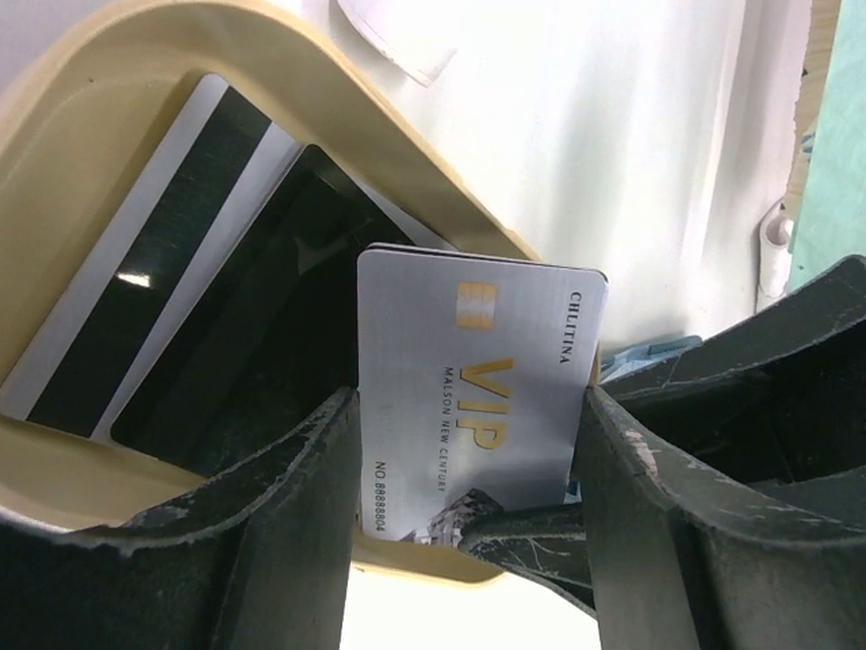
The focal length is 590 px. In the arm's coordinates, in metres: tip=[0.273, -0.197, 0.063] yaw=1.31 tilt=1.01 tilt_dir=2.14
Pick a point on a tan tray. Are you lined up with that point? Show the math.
Tan tray: at (20, 206)
Going straight down, the gripper lands at: (471, 400)
Offset right in the picture ~ -0.078 m
Offset up in the picture ~ 0.049 m
Picture right, in the arm's axes = (cos(yaw), sin(yaw)) = (cos(1.31), sin(1.31)) = (0.258, 0.966)
Picture up, in the arm's axes = (-sin(yaw), cos(yaw)) = (-0.966, 0.258)
Move = offset right * picture right + offset up * picture up = -0.078 * (0.258, 0.966) + 0.049 * (-0.966, 0.258) = (-0.067, -0.063) m
Goal = tip + move = (0.273, -0.197) + (-0.067, -0.063) = (0.206, -0.260) m
Length of the move = sqrt((-0.067)**2 + (-0.063)**2) = 0.092 m
Lined up (within 0.02 m)? 0.092 >= 0.02, so no
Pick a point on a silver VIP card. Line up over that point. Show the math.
Silver VIP card: at (479, 325)
Going straight down, the gripper lands at: (471, 400)
Offset right in the picture ~ -0.007 m
Offset up in the picture ~ 0.022 m
Picture right, in the arm's axes = (cos(yaw), sin(yaw)) = (cos(1.31), sin(1.31)) = (0.258, 0.966)
Picture up, in the arm's axes = (-sin(yaw), cos(yaw)) = (-0.966, 0.258)
Move = offset right * picture right + offset up * picture up = -0.007 * (0.258, 0.966) + 0.022 * (-0.966, 0.258) = (-0.023, -0.001) m
Goal = tip + move = (0.273, -0.197) + (-0.023, -0.001) = (0.250, -0.198) m
Length of the move = sqrt((-0.023)**2 + (-0.001)**2) = 0.023 m
Lined up before moving (within 0.02 m)? 0.023 >= 0.02, so no
